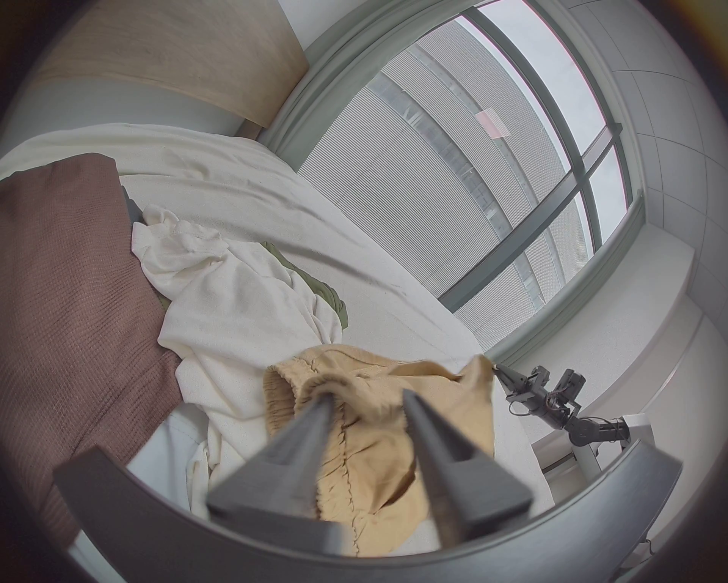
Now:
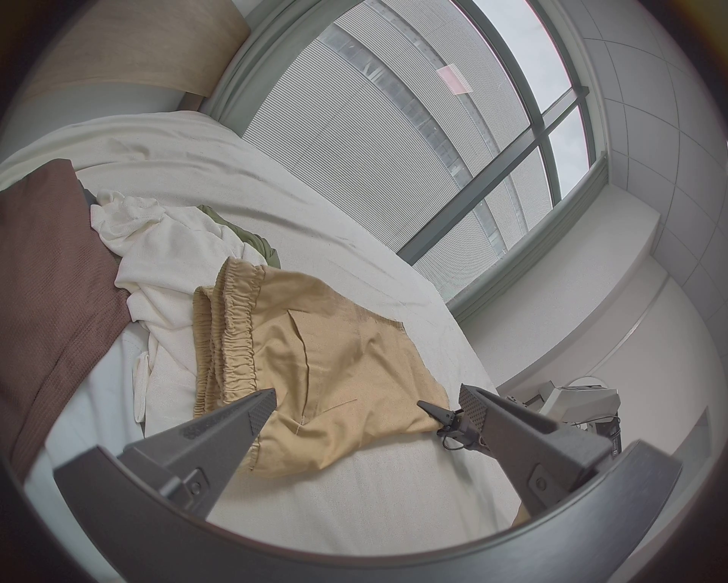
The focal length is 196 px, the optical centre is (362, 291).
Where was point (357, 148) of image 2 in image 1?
[406, 194]
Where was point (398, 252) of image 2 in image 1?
[440, 299]
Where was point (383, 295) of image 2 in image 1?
[435, 351]
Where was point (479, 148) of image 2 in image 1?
[523, 196]
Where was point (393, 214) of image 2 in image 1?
[436, 261]
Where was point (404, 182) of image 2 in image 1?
[449, 229]
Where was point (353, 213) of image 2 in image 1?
[397, 257]
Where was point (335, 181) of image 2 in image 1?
[383, 224]
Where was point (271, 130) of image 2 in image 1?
[324, 168]
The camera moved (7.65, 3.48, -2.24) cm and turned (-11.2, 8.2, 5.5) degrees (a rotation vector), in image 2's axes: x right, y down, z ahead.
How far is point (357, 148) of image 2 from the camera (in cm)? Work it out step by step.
Match in image 1: (406, 194)
Lens distortion: too large to triangulate
Depth ≈ 96.4 cm
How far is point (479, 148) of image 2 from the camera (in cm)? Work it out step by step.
Match in image 1: (523, 196)
Lens distortion: too large to triangulate
Depth ≈ 106.7 cm
